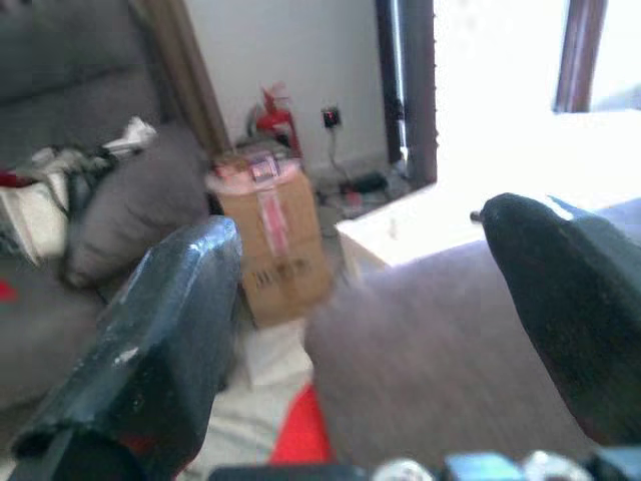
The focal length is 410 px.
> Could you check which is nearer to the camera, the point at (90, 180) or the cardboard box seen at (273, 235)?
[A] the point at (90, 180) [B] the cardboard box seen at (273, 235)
[A]
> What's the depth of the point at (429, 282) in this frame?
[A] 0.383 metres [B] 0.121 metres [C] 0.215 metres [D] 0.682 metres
[A]
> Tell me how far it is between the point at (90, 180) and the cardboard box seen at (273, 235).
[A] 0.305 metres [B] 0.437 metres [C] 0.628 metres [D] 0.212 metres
[B]
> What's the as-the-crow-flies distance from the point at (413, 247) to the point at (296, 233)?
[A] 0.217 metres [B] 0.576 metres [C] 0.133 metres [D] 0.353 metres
[D]
